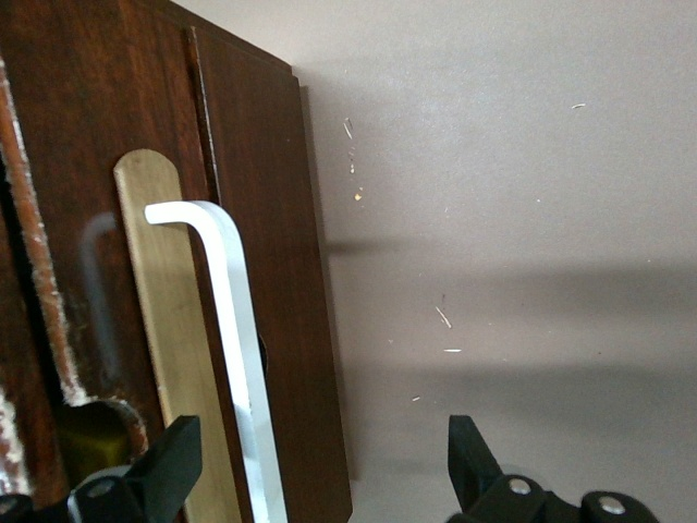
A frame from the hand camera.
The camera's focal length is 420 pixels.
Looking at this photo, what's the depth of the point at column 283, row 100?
Around 260 millimetres

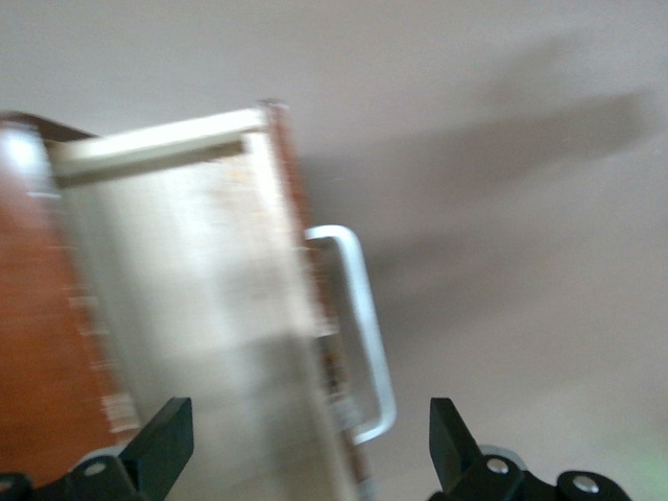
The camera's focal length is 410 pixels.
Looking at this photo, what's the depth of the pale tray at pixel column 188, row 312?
Around 295 millimetres

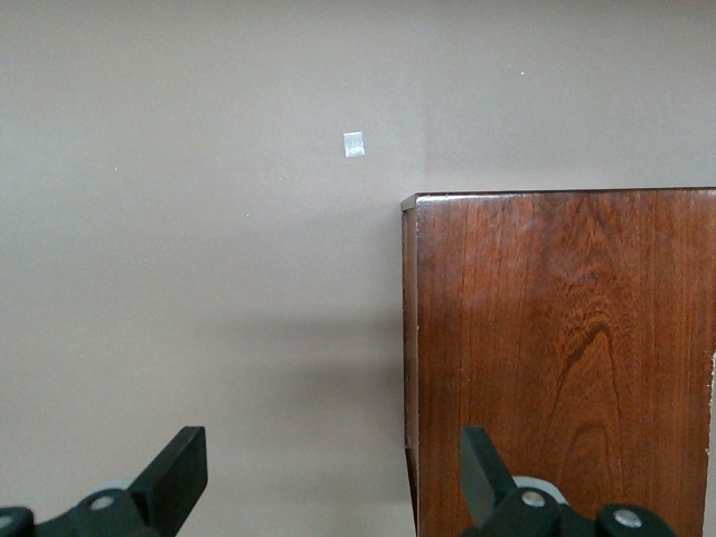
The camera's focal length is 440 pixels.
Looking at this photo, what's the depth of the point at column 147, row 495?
Around 114 millimetres

